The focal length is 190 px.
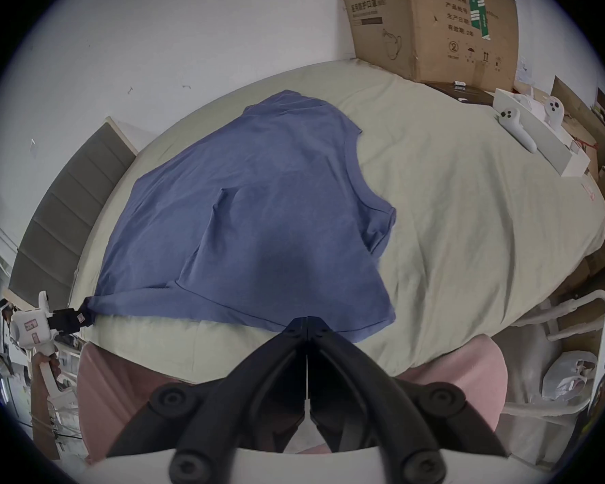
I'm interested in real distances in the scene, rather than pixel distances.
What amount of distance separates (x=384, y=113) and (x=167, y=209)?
45.5 cm

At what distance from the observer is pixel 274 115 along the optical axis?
1.216 ft

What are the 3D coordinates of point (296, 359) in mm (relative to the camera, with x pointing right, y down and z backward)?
(-3, 51, -75)

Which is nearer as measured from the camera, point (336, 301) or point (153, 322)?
point (336, 301)

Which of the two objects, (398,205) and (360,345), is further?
(398,205)

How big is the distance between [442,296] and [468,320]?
3.8cm

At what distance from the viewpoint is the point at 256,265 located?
19.1cm

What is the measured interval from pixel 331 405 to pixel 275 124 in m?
0.440

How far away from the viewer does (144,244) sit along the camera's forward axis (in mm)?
285

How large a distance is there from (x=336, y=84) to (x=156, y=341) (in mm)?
688

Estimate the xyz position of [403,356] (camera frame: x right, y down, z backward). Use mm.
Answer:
(81, 92, -124)

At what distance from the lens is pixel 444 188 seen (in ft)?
0.596

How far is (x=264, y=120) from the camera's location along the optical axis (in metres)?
0.372

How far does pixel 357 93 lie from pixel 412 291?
456mm

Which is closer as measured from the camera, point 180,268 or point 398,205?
point 398,205

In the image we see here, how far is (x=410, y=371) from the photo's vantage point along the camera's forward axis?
0.119 metres

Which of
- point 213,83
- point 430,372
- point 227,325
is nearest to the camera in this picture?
point 430,372

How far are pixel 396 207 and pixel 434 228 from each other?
0.047m

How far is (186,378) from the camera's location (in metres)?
0.152

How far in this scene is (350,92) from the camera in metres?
0.372

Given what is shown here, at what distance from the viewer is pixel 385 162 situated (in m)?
0.224

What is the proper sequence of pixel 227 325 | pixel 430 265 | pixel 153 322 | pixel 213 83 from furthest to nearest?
1. pixel 213 83
2. pixel 153 322
3. pixel 227 325
4. pixel 430 265

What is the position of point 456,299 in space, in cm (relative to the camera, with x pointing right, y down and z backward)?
(13.3, 5.1, -12.9)
